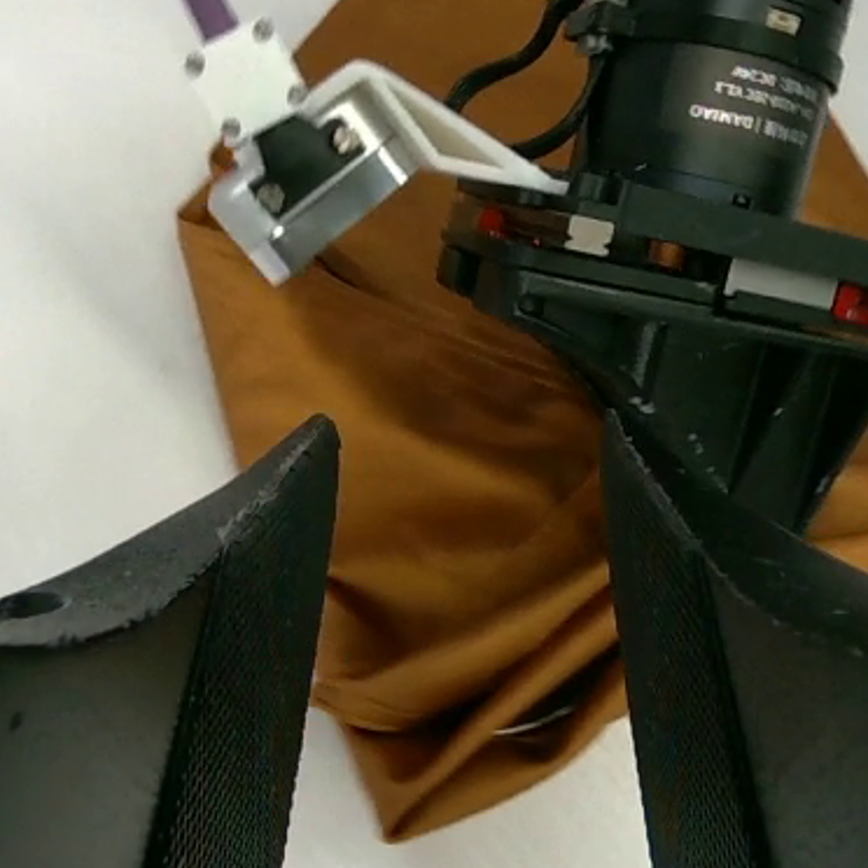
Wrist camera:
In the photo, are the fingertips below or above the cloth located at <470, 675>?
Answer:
Above.
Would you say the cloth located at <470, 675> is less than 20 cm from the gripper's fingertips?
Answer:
Yes.
